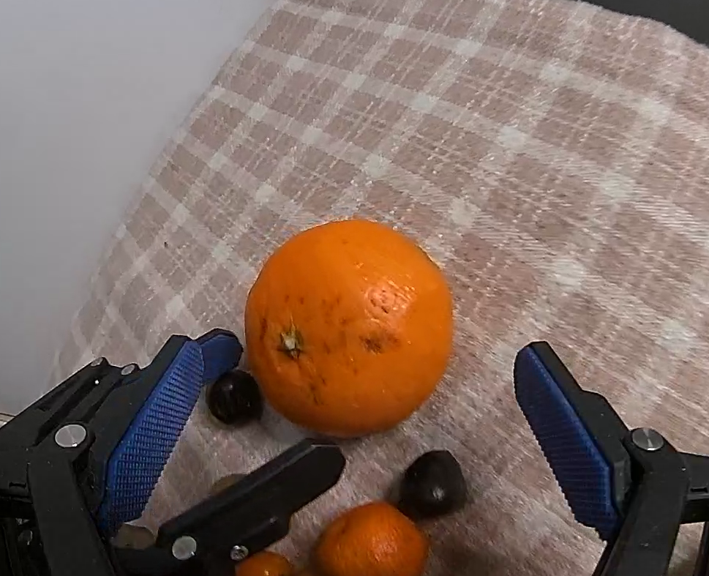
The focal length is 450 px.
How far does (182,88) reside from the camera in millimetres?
271

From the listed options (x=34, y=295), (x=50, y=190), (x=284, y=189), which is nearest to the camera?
(x=284, y=189)

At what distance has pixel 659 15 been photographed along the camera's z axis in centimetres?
25.2

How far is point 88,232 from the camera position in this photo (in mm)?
281

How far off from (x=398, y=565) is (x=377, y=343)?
0.07 meters

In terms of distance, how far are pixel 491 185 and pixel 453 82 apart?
0.06m

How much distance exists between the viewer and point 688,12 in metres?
0.23

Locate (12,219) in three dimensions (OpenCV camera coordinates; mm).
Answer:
(-227, -36, 233)

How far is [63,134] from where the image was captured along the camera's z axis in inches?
9.06

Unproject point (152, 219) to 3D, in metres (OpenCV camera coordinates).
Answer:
(-0.129, -0.041, 0.265)

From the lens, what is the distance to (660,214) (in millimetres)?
134

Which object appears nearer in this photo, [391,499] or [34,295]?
[391,499]

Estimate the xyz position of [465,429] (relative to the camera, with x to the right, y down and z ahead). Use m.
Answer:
(0.039, 0.051, 0.151)

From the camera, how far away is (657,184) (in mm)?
137

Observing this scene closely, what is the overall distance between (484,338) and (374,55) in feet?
0.52

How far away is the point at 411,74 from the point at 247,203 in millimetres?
108

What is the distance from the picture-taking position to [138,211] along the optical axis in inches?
10.86

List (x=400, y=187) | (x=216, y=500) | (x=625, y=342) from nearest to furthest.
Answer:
1. (x=216, y=500)
2. (x=625, y=342)
3. (x=400, y=187)

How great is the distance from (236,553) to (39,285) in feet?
0.90

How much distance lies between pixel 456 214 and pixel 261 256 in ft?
0.31

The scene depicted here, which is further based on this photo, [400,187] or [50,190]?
[50,190]

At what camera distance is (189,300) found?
0.746ft

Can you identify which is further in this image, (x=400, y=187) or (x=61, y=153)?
(x=61, y=153)
